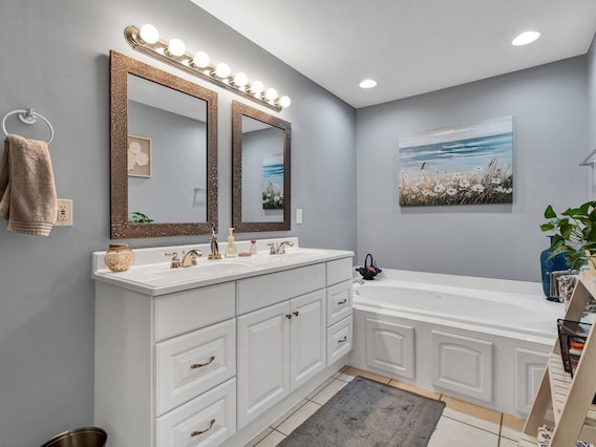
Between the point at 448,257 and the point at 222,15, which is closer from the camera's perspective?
the point at 222,15

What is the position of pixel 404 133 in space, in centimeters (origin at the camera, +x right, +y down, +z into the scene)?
(107, -90, 318)

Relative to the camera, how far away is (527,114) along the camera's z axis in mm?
2613

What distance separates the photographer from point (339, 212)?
10.5ft

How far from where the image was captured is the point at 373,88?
298 cm

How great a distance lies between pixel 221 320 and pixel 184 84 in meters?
1.30

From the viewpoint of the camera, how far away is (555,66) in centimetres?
250

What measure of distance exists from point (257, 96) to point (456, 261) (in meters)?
2.27

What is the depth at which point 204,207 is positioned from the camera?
1910mm

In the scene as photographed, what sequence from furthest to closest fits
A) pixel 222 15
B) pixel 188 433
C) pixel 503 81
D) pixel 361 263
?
pixel 361 263, pixel 503 81, pixel 222 15, pixel 188 433

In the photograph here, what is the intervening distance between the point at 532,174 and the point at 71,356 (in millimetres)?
3302

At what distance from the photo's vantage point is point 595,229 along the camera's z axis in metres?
0.95

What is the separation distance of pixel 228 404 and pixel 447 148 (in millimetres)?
2731

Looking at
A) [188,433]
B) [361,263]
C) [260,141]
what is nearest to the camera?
[188,433]

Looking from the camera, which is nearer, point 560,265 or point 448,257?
point 560,265

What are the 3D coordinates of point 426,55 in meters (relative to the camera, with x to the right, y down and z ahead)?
(0.97, -1.27, 2.38)

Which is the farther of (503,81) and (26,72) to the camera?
(503,81)

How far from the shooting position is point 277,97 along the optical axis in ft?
7.79

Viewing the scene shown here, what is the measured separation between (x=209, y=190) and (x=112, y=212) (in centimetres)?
57

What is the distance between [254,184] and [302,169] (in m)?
0.63

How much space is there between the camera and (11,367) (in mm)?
1215

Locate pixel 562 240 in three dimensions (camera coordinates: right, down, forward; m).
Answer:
(0.95, 0.06, 1.13)

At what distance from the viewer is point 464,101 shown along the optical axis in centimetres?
289
